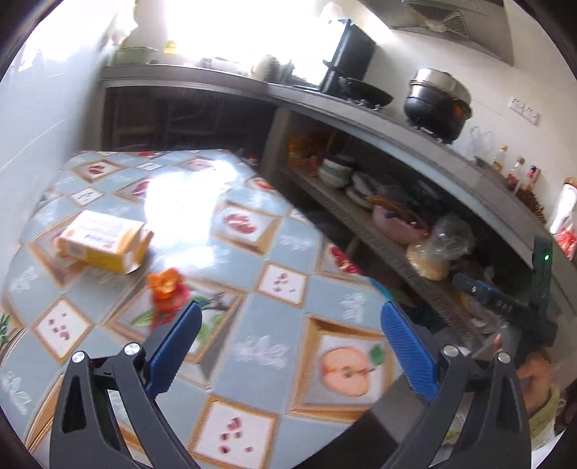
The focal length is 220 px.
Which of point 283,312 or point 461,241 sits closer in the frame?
point 283,312

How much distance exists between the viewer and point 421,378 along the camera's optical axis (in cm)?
6.3

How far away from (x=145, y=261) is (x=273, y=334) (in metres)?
0.19

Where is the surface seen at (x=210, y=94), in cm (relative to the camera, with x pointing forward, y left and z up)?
(111.2, 49.5, 94.1)

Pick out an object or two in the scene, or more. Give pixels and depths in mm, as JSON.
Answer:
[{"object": "black pot", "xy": [438, 105], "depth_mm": 548}, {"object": "yellow carton", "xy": [103, 240], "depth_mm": 202}, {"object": "small orange scrap", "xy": [164, 281], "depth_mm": 217}, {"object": "table", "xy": [252, 260], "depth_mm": 321}]

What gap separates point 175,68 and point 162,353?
1.21 m

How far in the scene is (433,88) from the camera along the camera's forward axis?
53.0 cm

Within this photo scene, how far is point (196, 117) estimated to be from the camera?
1199 millimetres

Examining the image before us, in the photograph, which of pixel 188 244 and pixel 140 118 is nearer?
pixel 188 244

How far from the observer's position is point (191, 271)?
26.5 centimetres

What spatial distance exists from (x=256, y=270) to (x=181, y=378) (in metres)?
0.18

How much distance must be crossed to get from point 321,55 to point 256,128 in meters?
0.73

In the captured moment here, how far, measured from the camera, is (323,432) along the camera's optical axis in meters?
0.15

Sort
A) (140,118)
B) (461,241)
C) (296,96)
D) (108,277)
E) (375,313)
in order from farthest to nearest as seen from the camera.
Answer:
(140,118), (296,96), (461,241), (375,313), (108,277)

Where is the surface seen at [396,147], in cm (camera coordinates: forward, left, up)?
(62.1, -35.6, 31.6)

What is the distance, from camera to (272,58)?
1.25 metres

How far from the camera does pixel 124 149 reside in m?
1.13

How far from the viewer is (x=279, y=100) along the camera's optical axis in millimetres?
1019
